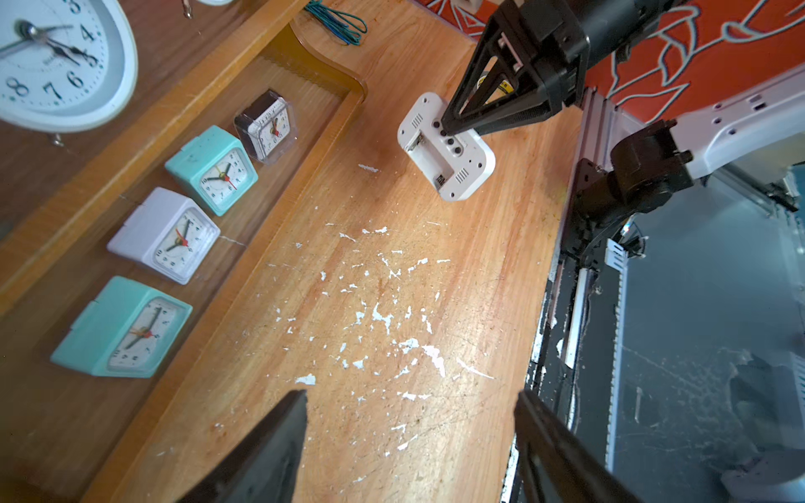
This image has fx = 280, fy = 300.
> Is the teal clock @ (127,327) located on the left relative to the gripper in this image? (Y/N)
Y
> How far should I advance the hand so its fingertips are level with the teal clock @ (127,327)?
90mm
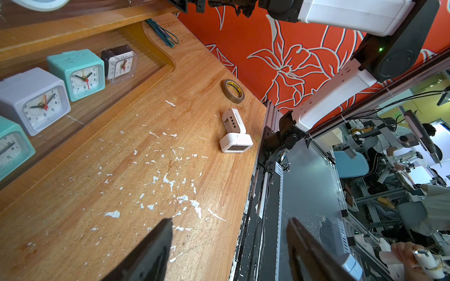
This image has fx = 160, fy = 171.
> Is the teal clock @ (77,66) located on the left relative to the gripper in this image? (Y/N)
Y
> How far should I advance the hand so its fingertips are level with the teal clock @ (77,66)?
186mm
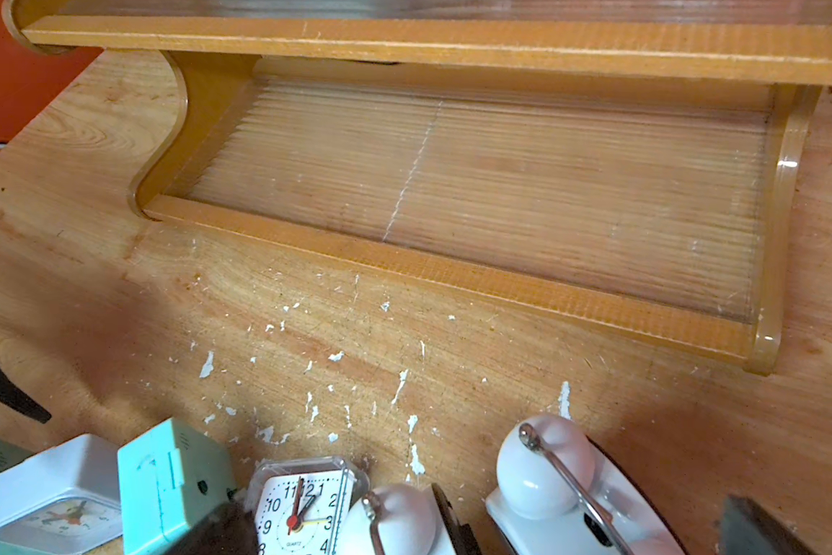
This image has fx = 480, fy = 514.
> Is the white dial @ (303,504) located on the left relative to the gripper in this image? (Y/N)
Y
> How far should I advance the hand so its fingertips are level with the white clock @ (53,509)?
112mm
